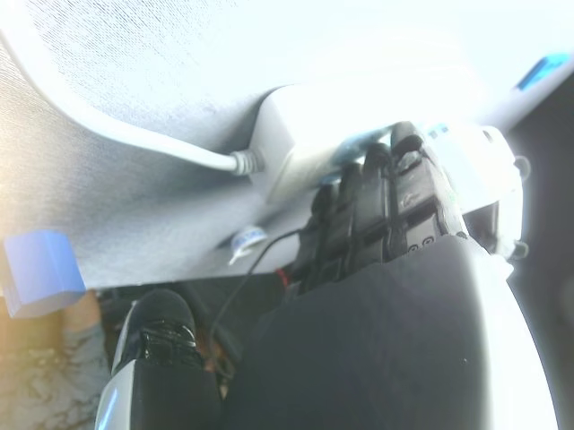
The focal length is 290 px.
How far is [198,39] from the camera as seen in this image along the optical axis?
10.4 cm

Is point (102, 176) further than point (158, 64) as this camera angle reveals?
Yes

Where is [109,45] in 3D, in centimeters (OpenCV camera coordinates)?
(-6.0, -5.6, 8.9)

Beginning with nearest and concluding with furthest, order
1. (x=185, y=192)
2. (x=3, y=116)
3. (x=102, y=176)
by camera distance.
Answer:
(x=3, y=116), (x=102, y=176), (x=185, y=192)

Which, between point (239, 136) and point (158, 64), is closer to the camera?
point (158, 64)

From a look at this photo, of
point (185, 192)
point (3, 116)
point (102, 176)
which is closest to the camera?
point (3, 116)

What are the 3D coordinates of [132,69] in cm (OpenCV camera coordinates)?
(-6.0, -5.5, 10.0)

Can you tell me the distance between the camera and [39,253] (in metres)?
0.15

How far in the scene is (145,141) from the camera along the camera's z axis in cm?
11.7

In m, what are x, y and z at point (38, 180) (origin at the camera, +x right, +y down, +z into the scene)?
(-0.114, -0.020, 0.123)

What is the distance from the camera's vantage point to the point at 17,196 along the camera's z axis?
12.3 cm

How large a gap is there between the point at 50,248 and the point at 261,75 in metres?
0.14

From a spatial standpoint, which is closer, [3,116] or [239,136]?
[3,116]

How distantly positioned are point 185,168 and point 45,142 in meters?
0.07

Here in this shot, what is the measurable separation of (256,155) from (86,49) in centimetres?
9.1

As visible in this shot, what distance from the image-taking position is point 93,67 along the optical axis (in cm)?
9.2

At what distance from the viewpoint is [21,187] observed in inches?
4.76

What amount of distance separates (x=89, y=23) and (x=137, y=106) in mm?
37

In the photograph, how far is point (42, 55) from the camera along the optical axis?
0.08m

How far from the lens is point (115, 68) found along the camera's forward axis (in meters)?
0.10

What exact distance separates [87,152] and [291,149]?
0.09 meters

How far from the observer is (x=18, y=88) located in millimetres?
86

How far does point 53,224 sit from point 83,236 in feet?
0.10
